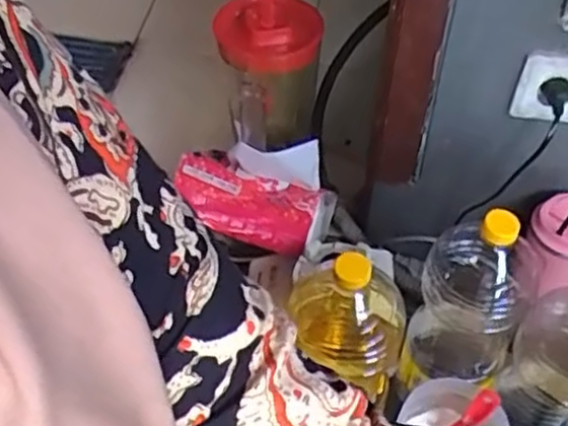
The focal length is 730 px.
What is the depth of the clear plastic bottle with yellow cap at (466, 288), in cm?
71.1
